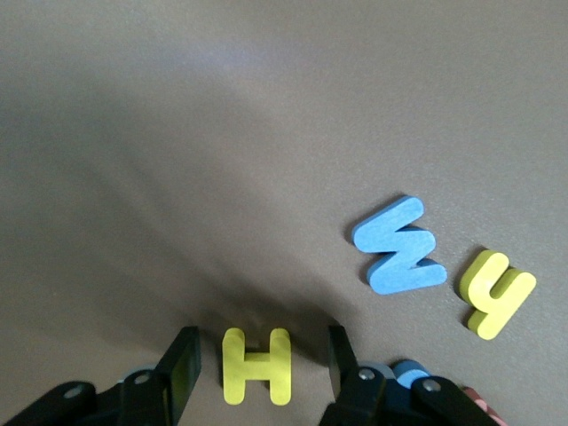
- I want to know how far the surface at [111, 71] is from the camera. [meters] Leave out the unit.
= 0.146
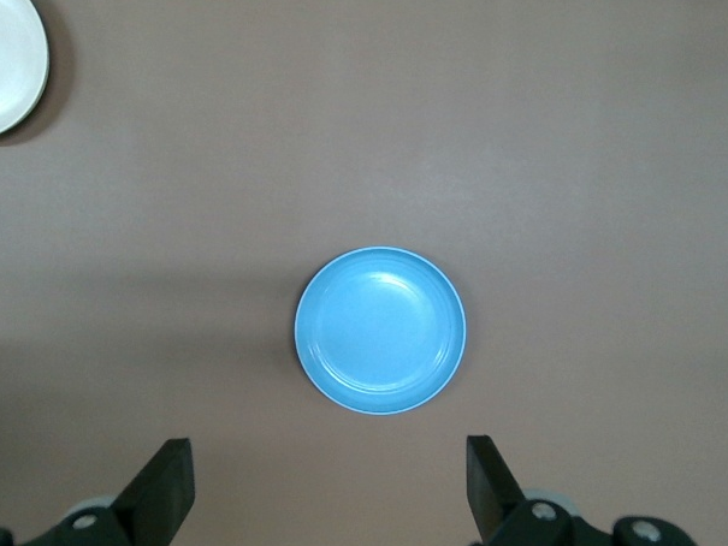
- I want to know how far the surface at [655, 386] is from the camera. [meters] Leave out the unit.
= 0.567
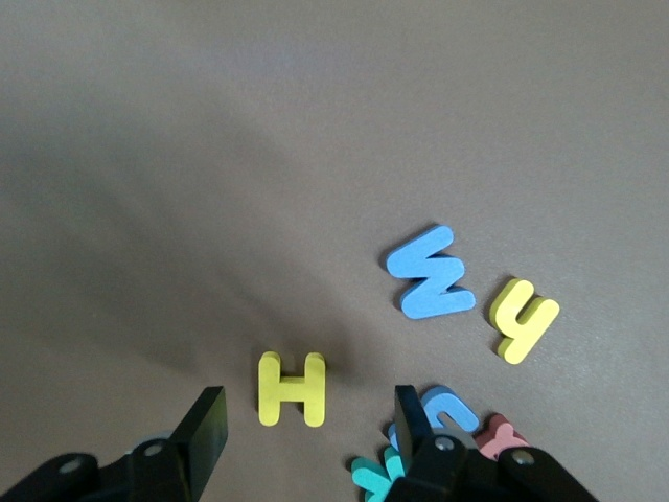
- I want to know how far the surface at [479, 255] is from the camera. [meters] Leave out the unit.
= 0.183
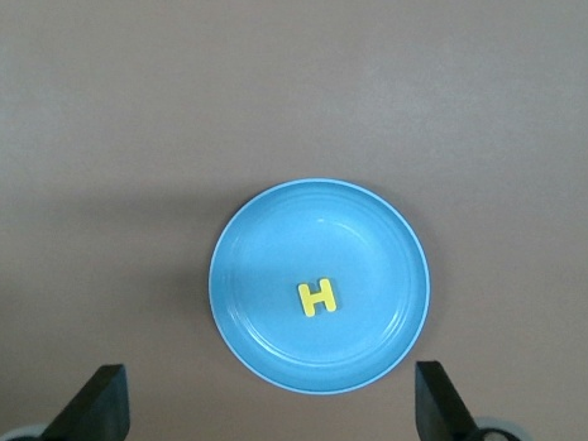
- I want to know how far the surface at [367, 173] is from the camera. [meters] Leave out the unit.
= 0.448
